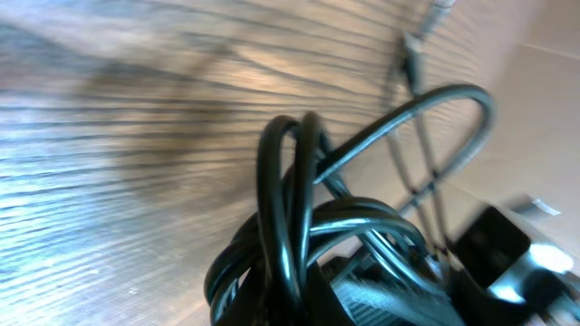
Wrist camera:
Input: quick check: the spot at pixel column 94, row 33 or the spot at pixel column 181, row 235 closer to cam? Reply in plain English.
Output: The spot at pixel column 94, row 33, I think.
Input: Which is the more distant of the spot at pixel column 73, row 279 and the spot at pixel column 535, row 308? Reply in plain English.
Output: The spot at pixel column 535, row 308 is deeper.
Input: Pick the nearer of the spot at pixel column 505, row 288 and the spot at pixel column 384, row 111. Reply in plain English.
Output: The spot at pixel column 505, row 288 is nearer.
